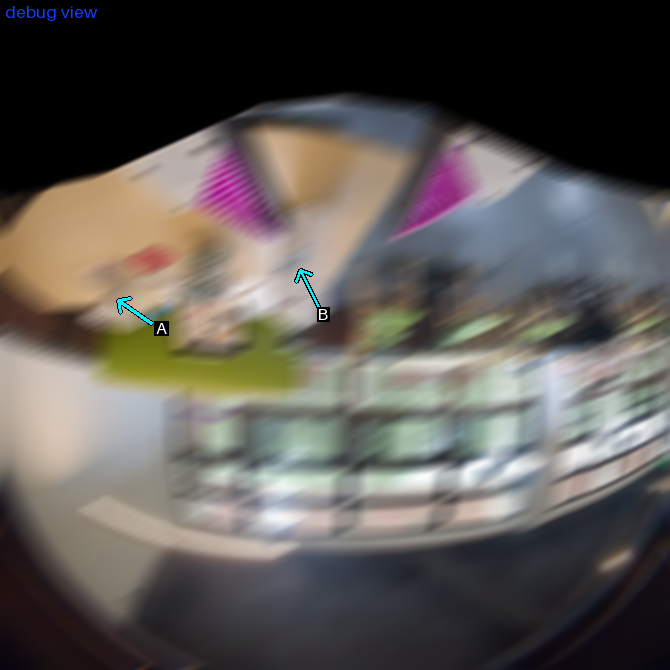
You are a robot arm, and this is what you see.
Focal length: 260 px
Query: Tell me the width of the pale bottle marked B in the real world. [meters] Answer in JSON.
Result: {"value_m": 0.063}
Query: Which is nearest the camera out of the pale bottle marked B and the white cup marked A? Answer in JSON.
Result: {"value": "pale bottle"}
